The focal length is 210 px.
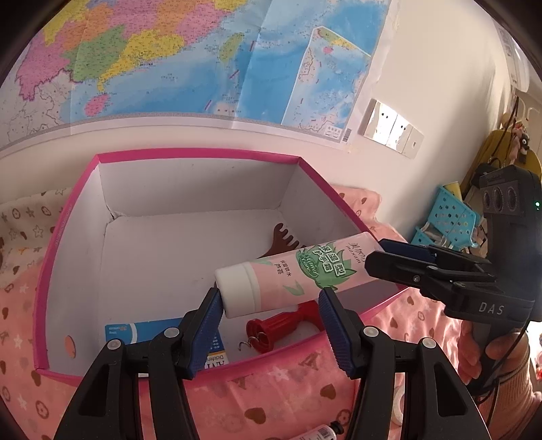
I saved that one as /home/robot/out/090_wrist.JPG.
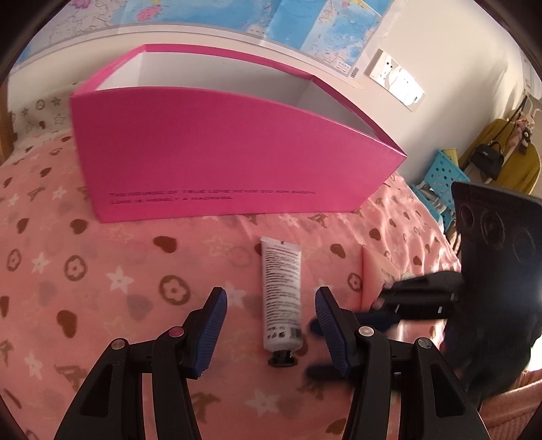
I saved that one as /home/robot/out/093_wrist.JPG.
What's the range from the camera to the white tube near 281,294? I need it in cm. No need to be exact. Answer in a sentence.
In this image, the depth of the white tube near 281,294 is roughly 14 cm.
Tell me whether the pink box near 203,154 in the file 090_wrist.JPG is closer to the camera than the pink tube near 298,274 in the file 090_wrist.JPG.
nope
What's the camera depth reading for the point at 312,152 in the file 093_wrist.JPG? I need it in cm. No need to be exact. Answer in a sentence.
The camera depth at the point at 312,152 in the file 093_wrist.JPG is 14 cm.
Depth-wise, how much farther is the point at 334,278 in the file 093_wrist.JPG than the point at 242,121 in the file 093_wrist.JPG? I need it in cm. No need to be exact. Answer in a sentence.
From the camera, the point at 334,278 in the file 093_wrist.JPG is more distant than the point at 242,121 in the file 093_wrist.JPG by 8 cm.
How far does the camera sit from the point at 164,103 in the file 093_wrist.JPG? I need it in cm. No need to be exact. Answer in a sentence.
The camera depth at the point at 164,103 in the file 093_wrist.JPG is 8 cm.
